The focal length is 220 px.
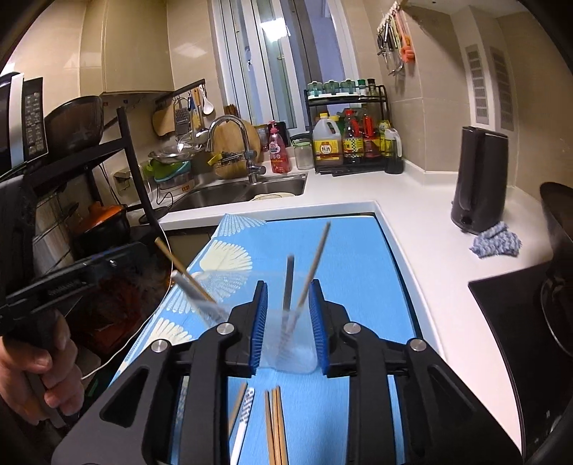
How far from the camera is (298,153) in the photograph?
108.3cm

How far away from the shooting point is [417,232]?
17.32 inches

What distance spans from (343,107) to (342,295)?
3.145 ft

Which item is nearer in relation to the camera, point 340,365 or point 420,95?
point 340,365

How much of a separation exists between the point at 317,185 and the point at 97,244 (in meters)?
0.867

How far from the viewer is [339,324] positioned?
0.278ft

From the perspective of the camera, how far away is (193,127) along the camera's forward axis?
3.683 ft

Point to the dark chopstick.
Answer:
(288,283)

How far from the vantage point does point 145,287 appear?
0.798m

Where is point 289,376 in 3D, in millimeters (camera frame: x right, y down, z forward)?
(5, 206, 270)

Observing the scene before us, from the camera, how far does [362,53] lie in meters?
0.818

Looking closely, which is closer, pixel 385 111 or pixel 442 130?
pixel 442 130

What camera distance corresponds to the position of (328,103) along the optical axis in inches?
35.38

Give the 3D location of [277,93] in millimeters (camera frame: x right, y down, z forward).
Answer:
(-53, -822, 1097)

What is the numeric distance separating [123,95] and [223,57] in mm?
630

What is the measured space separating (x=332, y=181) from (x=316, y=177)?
0.110m

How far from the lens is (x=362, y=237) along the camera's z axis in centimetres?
54.7

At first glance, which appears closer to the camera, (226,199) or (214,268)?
(214,268)
